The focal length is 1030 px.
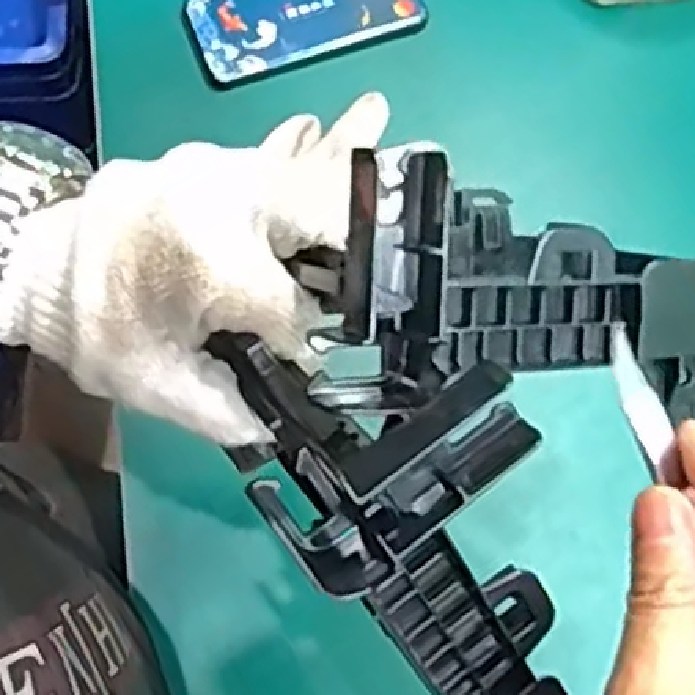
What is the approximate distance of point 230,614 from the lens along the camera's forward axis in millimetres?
606

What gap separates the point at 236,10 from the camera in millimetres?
705

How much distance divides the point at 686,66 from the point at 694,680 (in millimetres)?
631

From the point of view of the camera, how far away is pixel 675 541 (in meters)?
0.287

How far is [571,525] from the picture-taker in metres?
0.336

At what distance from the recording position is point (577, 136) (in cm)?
82.7

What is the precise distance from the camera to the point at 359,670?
23.29 inches

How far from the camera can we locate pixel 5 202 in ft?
1.204

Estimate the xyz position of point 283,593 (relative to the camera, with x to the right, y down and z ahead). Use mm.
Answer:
(-37, 140, 606)

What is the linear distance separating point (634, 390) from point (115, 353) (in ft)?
0.574

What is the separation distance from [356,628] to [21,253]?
32.2cm

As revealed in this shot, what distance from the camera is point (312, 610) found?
1.974 feet

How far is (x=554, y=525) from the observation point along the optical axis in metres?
0.338

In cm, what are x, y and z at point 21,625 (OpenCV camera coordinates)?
(-9.8, 8.2, 31.2)

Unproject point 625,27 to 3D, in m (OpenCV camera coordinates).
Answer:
(0.215, -0.250, 0.786)
